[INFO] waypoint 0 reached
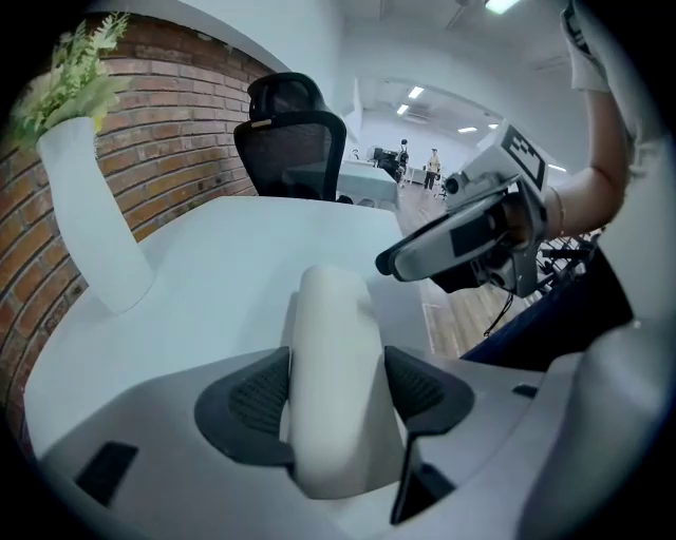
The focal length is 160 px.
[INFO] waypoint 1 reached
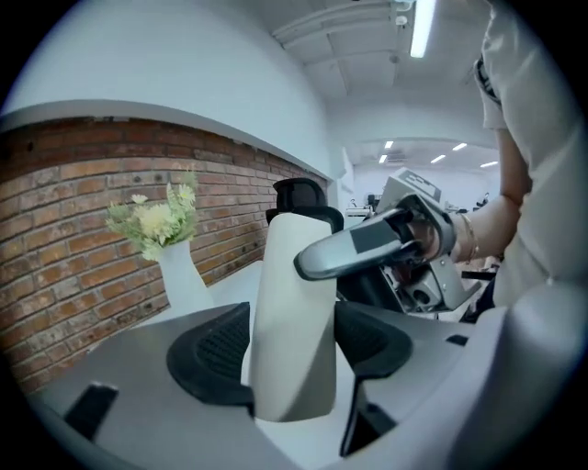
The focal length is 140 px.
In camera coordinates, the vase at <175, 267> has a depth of 0.214 m.
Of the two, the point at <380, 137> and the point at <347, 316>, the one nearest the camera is the point at <347, 316>.
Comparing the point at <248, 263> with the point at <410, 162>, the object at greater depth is the point at <410, 162>.
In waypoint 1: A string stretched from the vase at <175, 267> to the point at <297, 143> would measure 1.314 m.
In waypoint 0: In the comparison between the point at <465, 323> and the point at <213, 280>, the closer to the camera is the point at <213, 280>.
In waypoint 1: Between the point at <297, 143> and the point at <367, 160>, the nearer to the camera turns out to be the point at <297, 143>.
